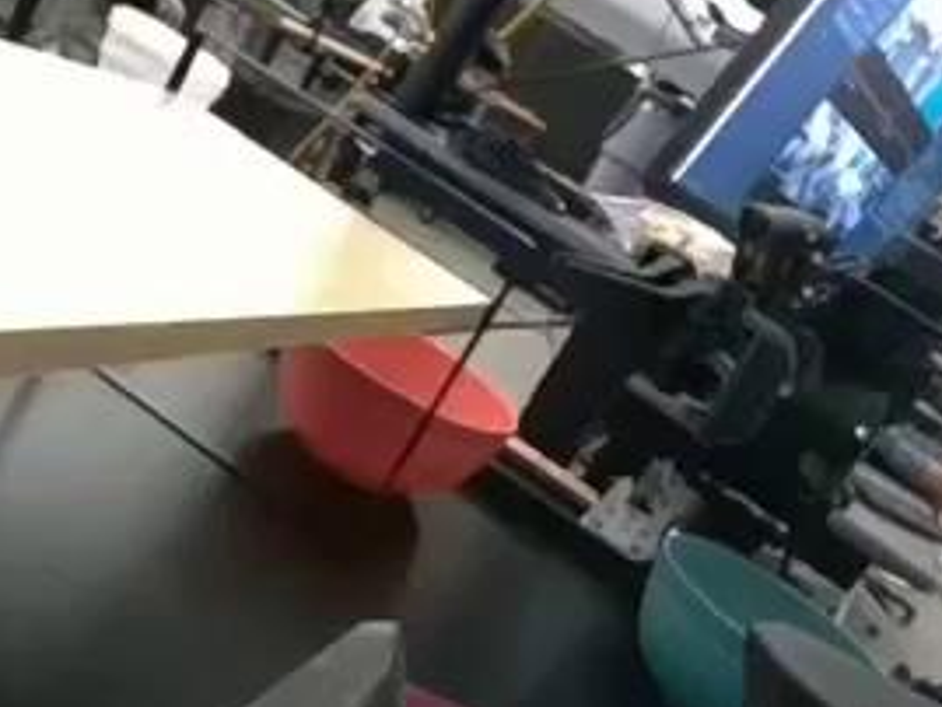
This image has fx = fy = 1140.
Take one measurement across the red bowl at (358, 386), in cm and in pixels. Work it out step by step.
True size ≈ 13.5 cm
Opposite edges: (288, 414), (513, 414)
Size in the image = 513 - 288 = 225 px
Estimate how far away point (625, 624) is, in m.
0.679
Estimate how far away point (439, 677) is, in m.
0.499
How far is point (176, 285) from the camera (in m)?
0.287
